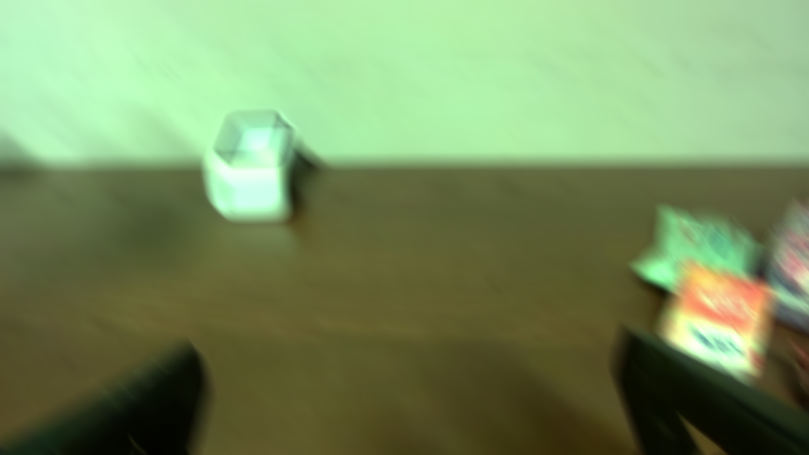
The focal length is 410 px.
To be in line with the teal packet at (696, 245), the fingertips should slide 24.8 cm to the right.
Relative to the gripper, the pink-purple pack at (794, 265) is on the right.
